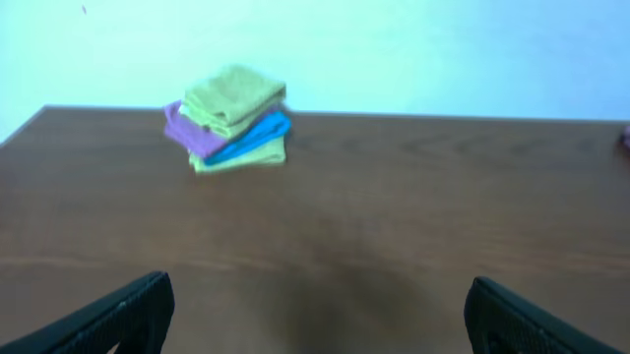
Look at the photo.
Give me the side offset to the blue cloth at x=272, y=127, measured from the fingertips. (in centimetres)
Left by 7.4 centimetres
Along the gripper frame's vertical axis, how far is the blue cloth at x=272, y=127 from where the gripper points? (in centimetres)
Down by 8.4 centimetres
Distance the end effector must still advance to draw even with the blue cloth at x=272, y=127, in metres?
0.434 metres
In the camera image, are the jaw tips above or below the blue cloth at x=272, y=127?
Below
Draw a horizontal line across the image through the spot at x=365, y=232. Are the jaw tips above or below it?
Below
